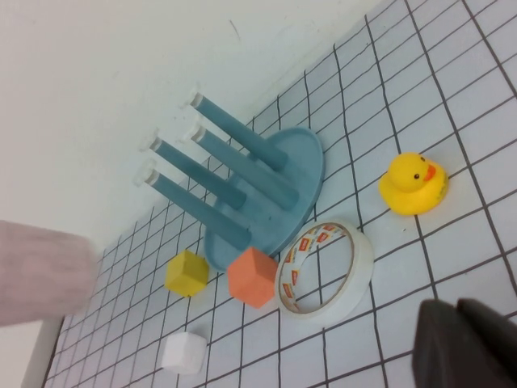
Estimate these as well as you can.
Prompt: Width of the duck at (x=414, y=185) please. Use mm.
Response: About 40 mm

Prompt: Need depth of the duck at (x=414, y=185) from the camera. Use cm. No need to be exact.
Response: About 32 cm

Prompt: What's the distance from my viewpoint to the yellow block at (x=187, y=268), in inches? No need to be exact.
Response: About 19 in

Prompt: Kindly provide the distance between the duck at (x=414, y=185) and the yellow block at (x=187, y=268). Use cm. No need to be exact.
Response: About 25 cm

